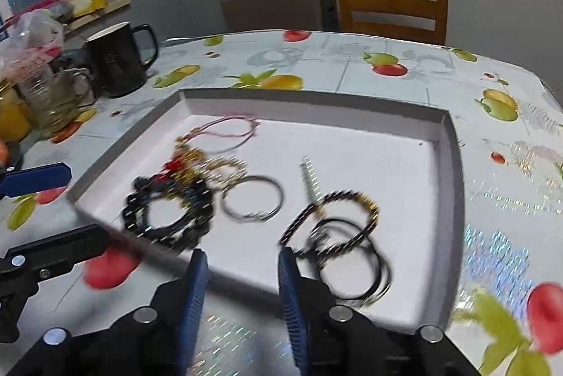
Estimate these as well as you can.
**depth of the jewelry at (247, 179)**
252 millimeters

**For this image, determine the depth of the tray.**
236 millimeters

**Give me the width of the jewelry at (247, 179), please.**
51 millimeters

